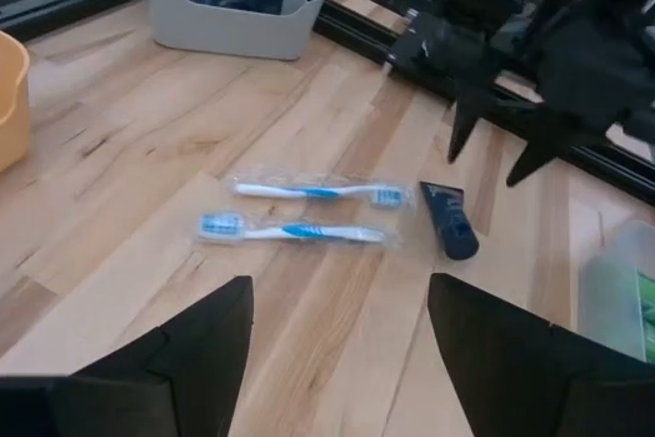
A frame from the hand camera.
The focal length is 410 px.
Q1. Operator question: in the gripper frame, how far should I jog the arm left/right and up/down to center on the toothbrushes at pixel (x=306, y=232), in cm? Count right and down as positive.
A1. -1.2, 7.0

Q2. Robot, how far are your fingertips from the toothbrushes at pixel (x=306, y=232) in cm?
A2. 22.2

